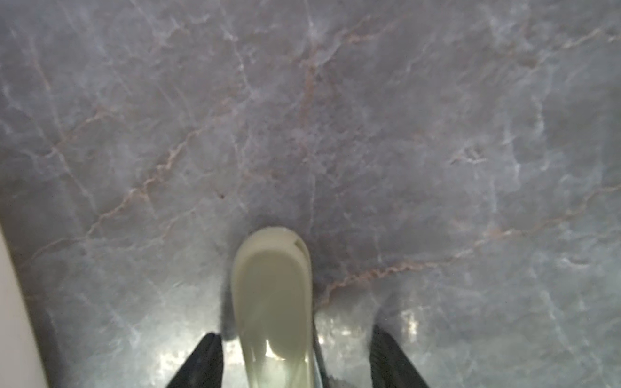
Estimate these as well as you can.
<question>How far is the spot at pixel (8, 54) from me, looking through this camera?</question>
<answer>It's about 7.9 cm away.</answer>
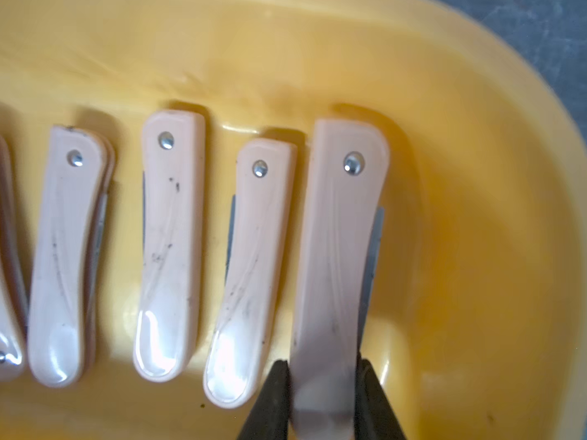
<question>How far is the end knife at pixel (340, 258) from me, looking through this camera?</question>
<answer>It's about 8.4 cm away.</answer>
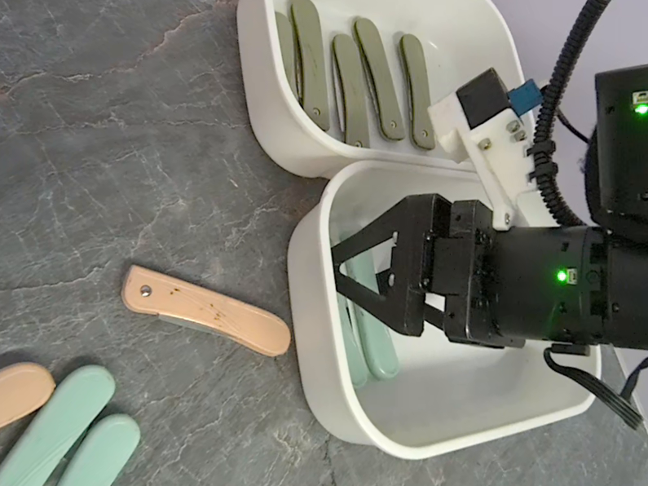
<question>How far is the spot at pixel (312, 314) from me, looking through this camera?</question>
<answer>It's about 31.0 cm away.</answer>
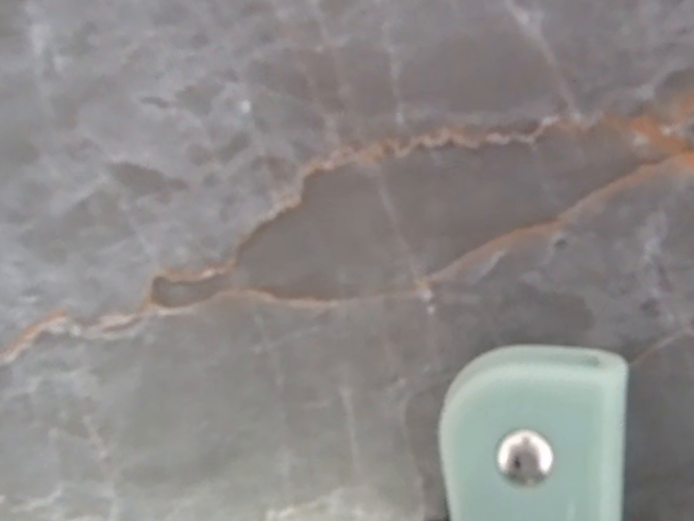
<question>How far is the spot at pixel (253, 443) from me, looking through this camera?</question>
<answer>It's about 9.9 cm away.</answer>
